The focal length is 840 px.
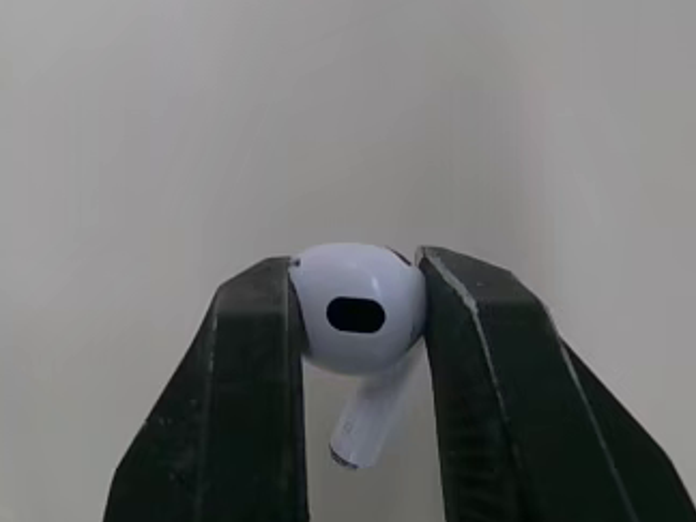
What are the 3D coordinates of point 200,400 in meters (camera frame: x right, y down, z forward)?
(-0.013, 0.012, 0.072)

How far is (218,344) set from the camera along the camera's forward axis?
0.251 ft

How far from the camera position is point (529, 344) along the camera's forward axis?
2.95 inches

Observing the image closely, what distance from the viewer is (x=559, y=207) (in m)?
0.152

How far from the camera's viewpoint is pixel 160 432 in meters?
0.070

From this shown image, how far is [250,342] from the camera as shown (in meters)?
0.077

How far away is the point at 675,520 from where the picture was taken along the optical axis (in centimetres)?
6.5

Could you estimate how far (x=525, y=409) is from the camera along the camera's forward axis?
2.73 inches

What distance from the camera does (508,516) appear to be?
0.066 metres

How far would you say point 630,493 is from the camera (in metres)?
0.065

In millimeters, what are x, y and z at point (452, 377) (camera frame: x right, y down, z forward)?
(10, 11, 83)

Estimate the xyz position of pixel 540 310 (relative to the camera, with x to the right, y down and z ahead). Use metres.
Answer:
(0.018, 0.004, 0.080)
